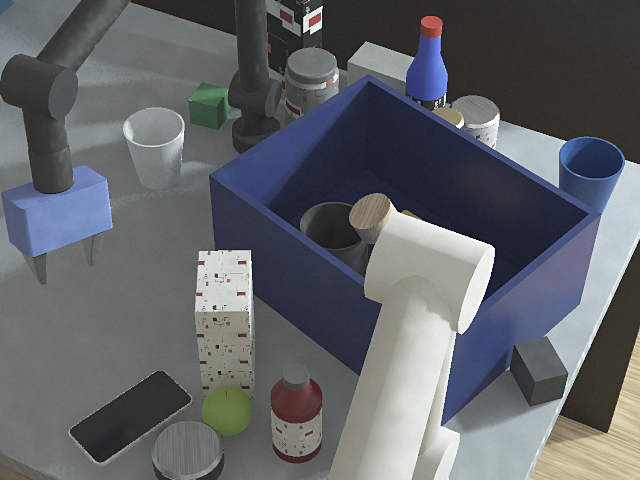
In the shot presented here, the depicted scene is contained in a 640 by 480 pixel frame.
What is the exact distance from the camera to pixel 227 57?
1.999 meters

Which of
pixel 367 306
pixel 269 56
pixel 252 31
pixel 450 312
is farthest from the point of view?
pixel 269 56

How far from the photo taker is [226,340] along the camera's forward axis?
55.80 inches

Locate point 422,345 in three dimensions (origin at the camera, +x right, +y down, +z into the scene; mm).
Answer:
(91, 94, 1070)

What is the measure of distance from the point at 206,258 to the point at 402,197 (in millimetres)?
420

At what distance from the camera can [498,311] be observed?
1414 millimetres

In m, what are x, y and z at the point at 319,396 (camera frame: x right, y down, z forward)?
(-0.001, 0.181, 1.386)

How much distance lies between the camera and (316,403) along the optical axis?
1.379 metres

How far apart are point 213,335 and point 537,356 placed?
405 millimetres

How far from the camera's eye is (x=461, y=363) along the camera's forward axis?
141.5 cm

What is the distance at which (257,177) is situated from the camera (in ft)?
5.277

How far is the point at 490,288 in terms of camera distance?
5.364 feet

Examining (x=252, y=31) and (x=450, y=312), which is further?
(x=252, y=31)

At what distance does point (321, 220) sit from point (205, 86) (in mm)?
366

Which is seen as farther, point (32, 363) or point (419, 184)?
point (419, 184)

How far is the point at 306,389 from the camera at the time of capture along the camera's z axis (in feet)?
4.491

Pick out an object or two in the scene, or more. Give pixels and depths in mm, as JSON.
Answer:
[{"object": "bottle", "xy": [296, 415], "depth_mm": 1371}, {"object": "cup", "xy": [157, 159], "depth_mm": 1719}]

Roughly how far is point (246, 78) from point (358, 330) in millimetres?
457
